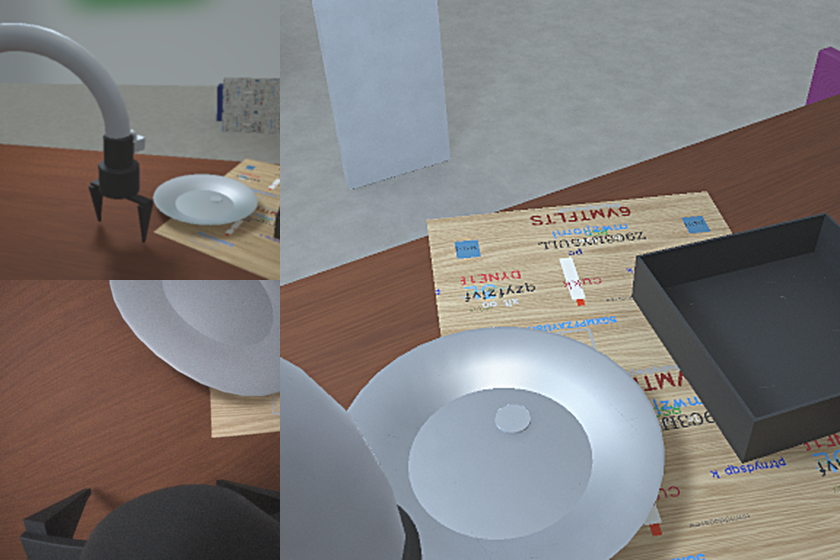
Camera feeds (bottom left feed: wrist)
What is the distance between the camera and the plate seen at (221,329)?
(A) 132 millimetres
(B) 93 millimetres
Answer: (A) 132 millimetres
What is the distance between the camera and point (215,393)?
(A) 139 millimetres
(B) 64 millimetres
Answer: (A) 139 millimetres
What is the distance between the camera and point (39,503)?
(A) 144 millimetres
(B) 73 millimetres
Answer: (A) 144 millimetres
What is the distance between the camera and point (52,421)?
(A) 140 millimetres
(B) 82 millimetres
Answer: (A) 140 millimetres
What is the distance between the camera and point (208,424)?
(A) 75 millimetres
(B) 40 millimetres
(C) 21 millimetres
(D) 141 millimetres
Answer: (D) 141 millimetres
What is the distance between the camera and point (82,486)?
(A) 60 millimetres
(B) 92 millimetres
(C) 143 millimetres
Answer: (C) 143 millimetres
